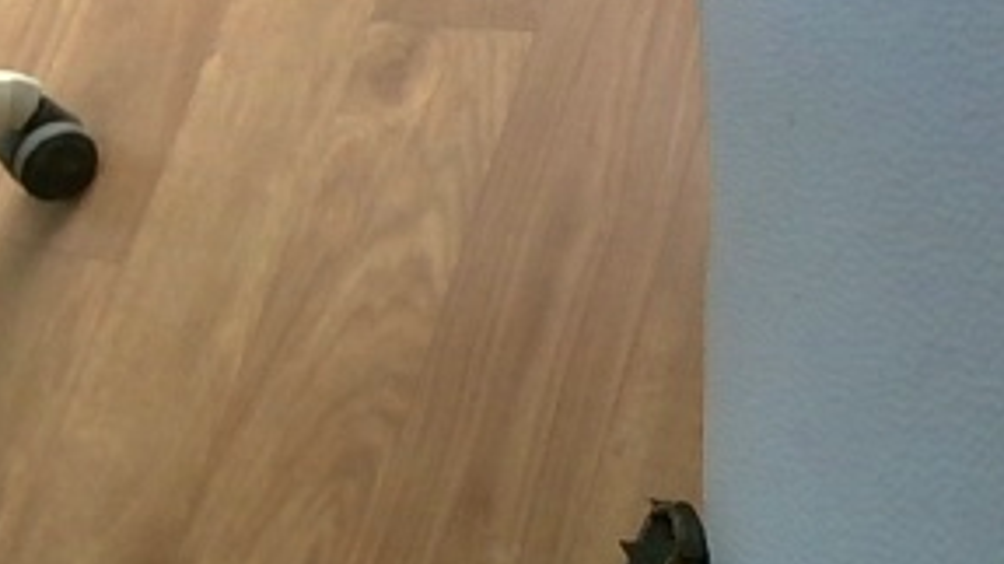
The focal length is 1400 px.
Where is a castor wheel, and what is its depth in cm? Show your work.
Location: (50, 155)
Opposite edges: (24, 120), (79, 193)
Size in the image = √((79 − 24)² + (193 − 120)²) = 91 px
True size ≈ 4.9 cm
Distance from the camera = focal length × true size ÷ size in the image = 1400 × 4.9 ÷ 91 = 75.4 cm
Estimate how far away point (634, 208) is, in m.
0.622
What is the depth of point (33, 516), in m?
0.702
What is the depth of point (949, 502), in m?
0.068
